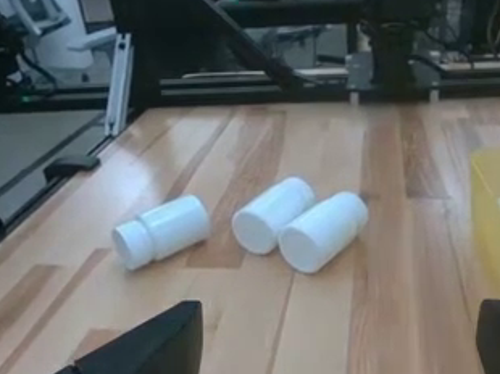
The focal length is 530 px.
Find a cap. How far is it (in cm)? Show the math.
Position in the image: (134, 244)
Edge pixels: (125, 222), (142, 264)
Apparent size = √((142 - 125)² + (264 - 222)²) = 45 px
Actual size ≈ 3.4 cm
Depth = focal length · actual size / apparent size = 530 · 3.4 / 45 = 40.0 cm
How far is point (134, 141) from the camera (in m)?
0.658
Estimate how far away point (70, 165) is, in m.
0.584
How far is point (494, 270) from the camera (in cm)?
36.0
